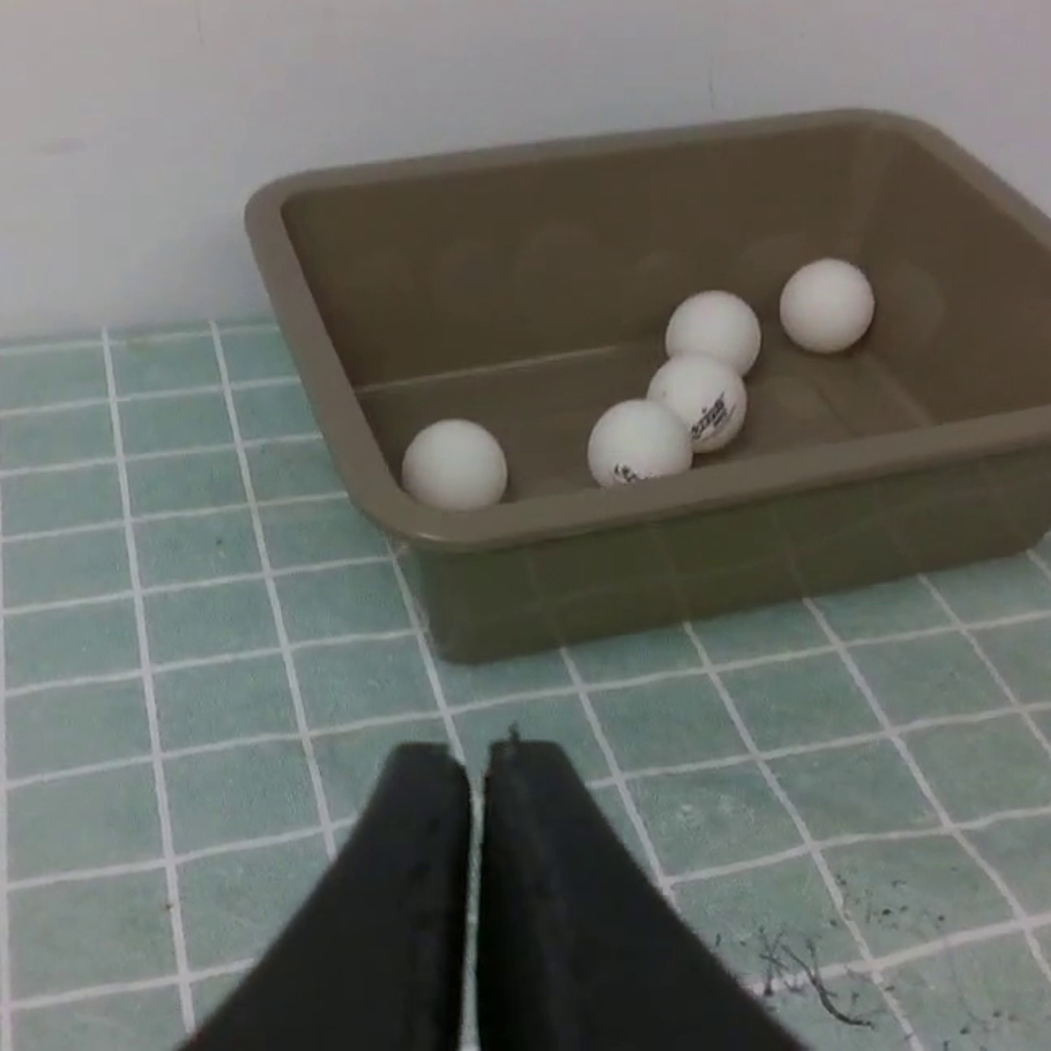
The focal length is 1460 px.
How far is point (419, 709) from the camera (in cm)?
48.6
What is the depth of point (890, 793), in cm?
46.5
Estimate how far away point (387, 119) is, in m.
0.622
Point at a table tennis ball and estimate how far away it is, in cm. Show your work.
Position in the image: (827, 298)
Edge pixels: (793, 340), (860, 273)
Size in pixels = sqrt((860 - 793)^2 + (340 - 273)^2) = 95 px
Actual size: about 3.9 cm
Depth = focal length * actual size / size in pixels = 1460 * 3.9 / 95 = 59.9 cm
